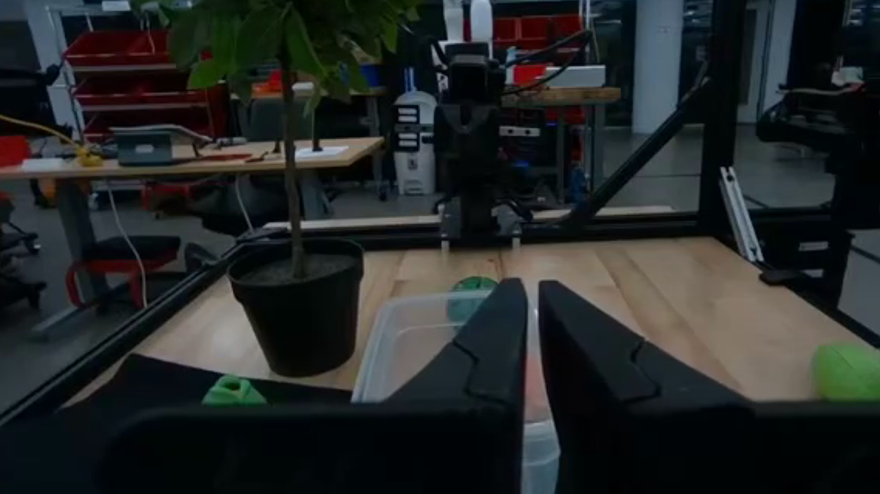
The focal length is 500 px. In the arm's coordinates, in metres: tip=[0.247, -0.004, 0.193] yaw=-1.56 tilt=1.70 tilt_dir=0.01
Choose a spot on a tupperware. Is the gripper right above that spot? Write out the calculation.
Tupperware: pixel (416, 348)
Going straight down, the gripper lands: below the image
Gap right in the image ~ -0.072 m
Gap up in the image ~ 0.279 m
Image right, in the arm's axes = (cos(yaw), sin(yaw)) = (cos(-1.56), sin(-1.56)) = (0.011, -1.000)
Image up, in the arm's axes = (-sin(yaw), cos(yaw)) = (1.000, 0.011)
Move = gap right * image right + gap up * image up = -0.072 * (0.011, -1.000) + 0.279 * (1.000, 0.011) = (0.278, 0.075) m
Goal = tip + move = (0.247, -0.004) + (0.278, 0.075) = (0.525, 0.071) m
Distance to move = sqrt(0.278**2 + 0.075**2) = 0.288 m
Lined up (within 0.02 m)? 0.288 >= 0.02, so no
